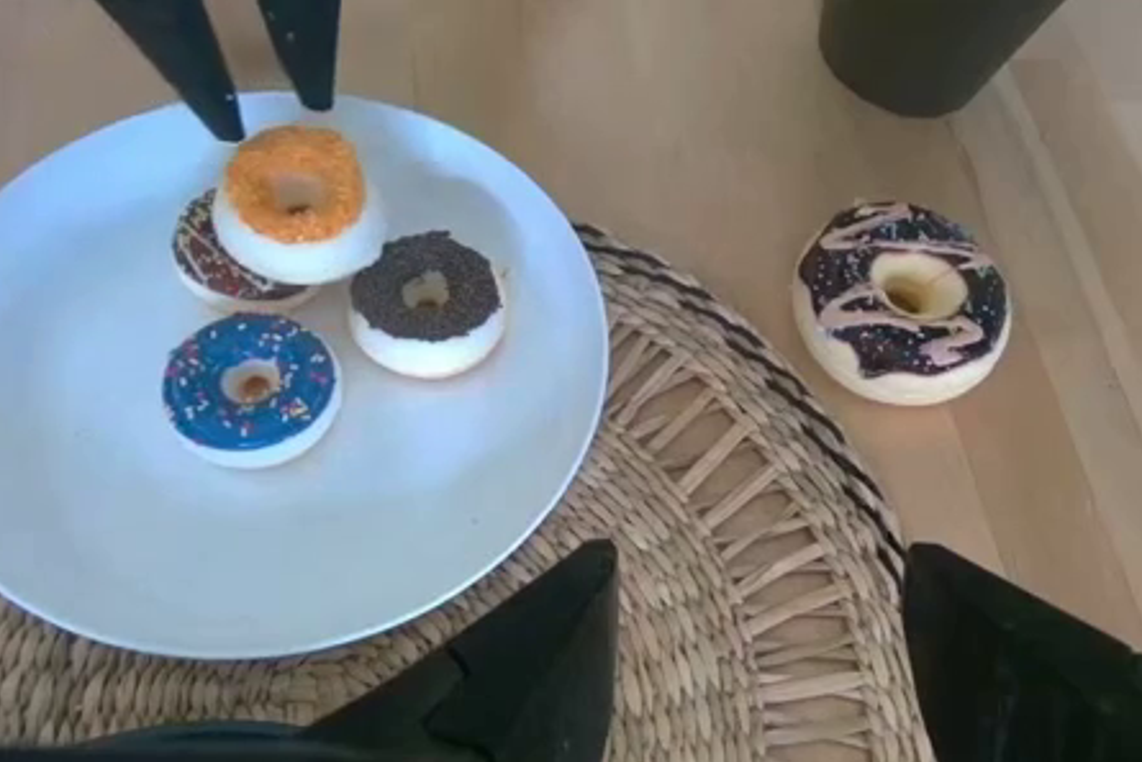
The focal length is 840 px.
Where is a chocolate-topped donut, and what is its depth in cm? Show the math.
Location: (899, 283)
Opposite edges: (796, 304), (1007, 304)
Apparent size = 1007 − 796 = 211 px
Real size ≈ 7.9 cm
Depth = focal length × real size / apparent size = 840 × 7.9 / 211 = 31.5 cm
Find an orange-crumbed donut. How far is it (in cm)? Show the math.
Location: (293, 152)
Opposite edges: (224, 184), (363, 184)
Apparent size = 363 − 224 = 139 px
Real size ≈ 3.9 cm
Depth = focal length × real size / apparent size = 840 × 3.9 / 139 = 23.6 cm
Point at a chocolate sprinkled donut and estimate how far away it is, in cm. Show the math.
Location: (429, 252)
Opposite edges: (352, 306), (492, 272)
Apparent size = √((492 − 352)² + (306 − 272)²) = 144 px
Real size ≈ 4.5 cm
Depth = focal length × real size / apparent size = 840 × 4.5 / 144 = 26.2 cm
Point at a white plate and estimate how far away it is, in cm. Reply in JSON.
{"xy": [180, 558], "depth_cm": 23.8}
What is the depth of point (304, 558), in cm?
24.5
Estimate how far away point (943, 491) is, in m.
0.305
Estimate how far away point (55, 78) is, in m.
0.310
